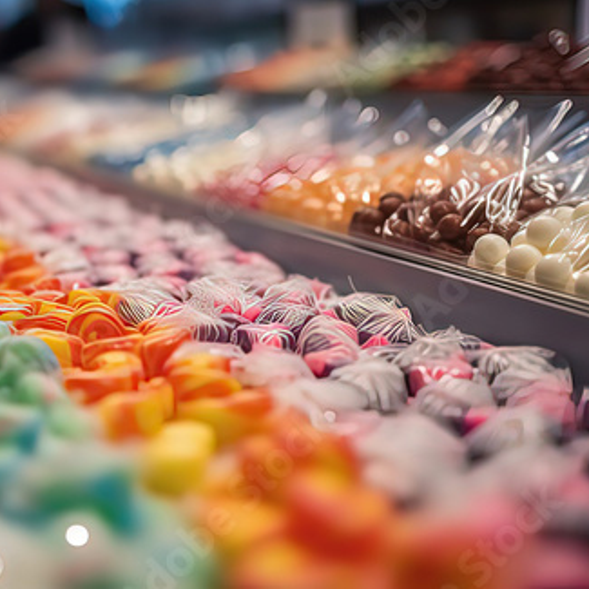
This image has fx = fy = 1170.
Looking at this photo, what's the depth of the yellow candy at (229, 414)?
12 in

